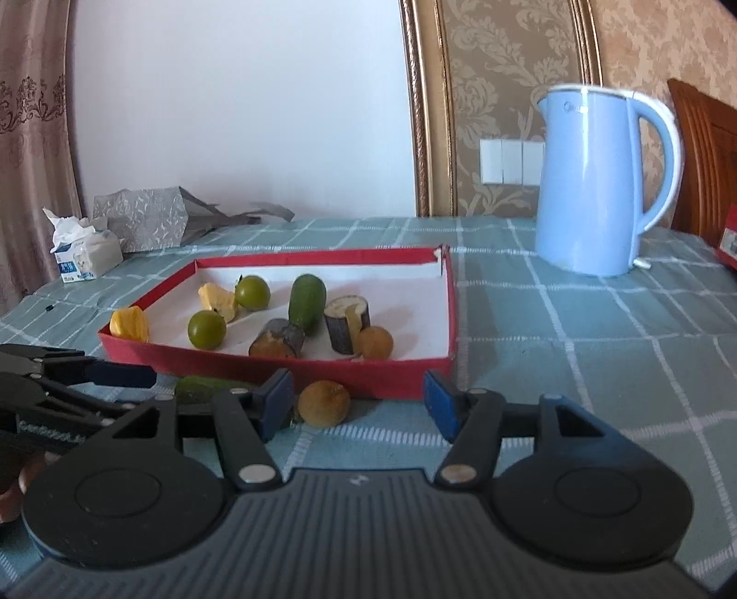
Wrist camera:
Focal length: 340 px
Operator: Which has the larger depth value, the surface at (105, 151) or the brown fruit at (324, 402)?
Robot: The surface at (105, 151) is more distant.
Operator: Which has the larger depth value, the surface at (557, 363) or the surface at (283, 241)?
Robot: The surface at (283, 241) is more distant.
Operator: Which has the larger depth value, the surface at (331, 55) or the surface at (379, 334)?
Robot: The surface at (331, 55) is more distant.
Operator: What depth would a depth sensor at the camera report for the surface at (435, 208) in mm?
Robot: It's about 670 mm away.
